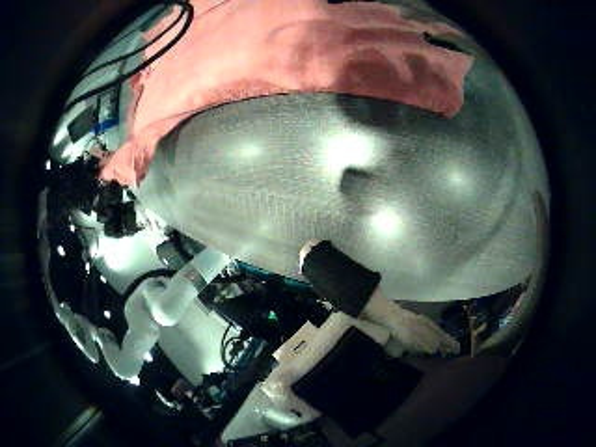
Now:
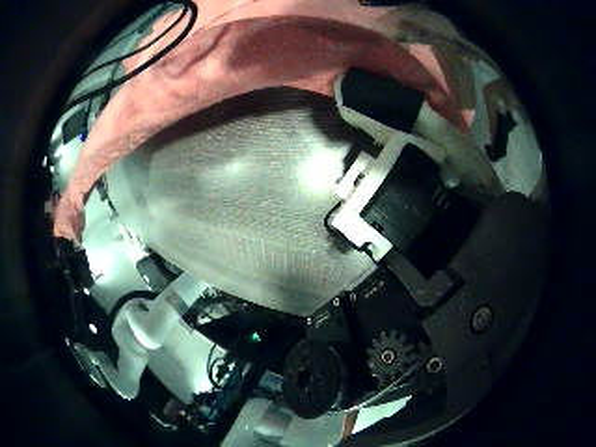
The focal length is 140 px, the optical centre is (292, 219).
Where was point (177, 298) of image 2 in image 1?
[196, 274]
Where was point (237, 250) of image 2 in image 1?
[263, 213]
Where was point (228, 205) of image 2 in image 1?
[257, 164]
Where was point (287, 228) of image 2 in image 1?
[318, 182]
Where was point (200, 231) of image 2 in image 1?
[225, 197]
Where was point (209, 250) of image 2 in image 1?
[233, 217]
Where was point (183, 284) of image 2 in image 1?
[202, 260]
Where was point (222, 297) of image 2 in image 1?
[240, 275]
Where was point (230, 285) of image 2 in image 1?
[251, 255]
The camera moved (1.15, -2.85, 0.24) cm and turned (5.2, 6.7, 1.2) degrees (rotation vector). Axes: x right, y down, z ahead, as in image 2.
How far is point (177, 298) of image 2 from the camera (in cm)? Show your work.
In image 1: (196, 274)
Lens distortion: too large to triangulate
Depth by eye ≈ 30.4 cm
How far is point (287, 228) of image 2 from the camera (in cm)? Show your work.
In image 1: (318, 182)
Lens distortion: small
Without the rotation = (318, 182) rotated by (-5.2, -6.7, -1.2) degrees = (300, 195)
Disparity in y = 195 - 228 = -33 px
Pixels from centre = 195 - 219 = -24 px
Depth = (focal length · move down - pixels from centre · move ahead) / disparity = (140 · (-2.85) - (-24) · 0.24) / (-33) = (-399 - (-5.76)) / (-33) = -393.24 / (-33) = 11.9 cm
